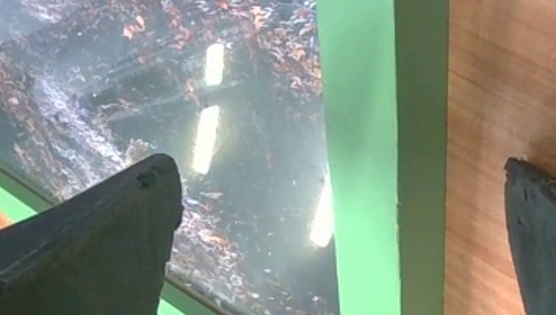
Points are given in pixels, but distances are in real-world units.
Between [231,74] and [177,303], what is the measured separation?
0.115 meters

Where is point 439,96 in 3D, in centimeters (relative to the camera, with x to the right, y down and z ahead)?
(3.6, -1.4, 14.6)

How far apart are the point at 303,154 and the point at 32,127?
17.0 centimetres

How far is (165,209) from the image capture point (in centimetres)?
14.3

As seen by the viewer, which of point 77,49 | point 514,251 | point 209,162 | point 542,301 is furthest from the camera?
point 77,49

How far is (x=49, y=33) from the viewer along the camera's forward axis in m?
0.259

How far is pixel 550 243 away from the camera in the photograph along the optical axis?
0.119m

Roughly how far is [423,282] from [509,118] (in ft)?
0.170

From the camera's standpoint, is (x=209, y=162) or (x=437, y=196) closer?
(x=437, y=196)

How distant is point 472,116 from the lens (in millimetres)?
147

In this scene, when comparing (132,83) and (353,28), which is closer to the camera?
(353,28)

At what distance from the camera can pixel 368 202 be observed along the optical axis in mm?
156

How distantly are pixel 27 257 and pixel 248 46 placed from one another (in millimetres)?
98

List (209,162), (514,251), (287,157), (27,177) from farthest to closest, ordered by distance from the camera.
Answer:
(27,177), (209,162), (287,157), (514,251)

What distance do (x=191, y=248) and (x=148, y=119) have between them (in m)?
0.050

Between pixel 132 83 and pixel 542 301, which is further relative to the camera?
pixel 132 83

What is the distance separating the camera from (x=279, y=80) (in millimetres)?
177

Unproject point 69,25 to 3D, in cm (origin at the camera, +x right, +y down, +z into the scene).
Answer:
(-7.3, -4.7, 24.6)

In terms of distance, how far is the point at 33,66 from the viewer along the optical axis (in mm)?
282

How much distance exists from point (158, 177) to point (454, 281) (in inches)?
3.33

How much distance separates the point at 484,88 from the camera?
0.141 metres

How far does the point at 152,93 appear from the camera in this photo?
0.226 m

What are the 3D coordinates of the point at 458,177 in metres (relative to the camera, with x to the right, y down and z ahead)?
(0.043, 0.005, 0.158)
